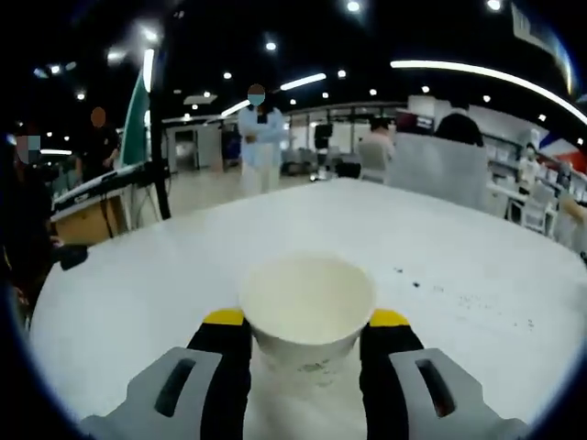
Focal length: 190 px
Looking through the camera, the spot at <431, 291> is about 0.19 m away.
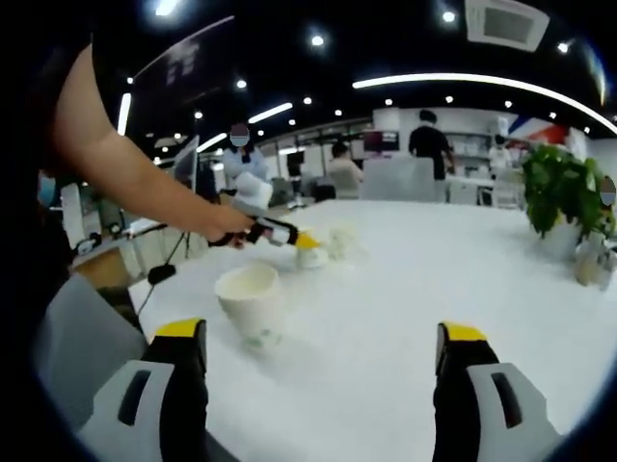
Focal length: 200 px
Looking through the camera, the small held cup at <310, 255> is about 0.43 m away.
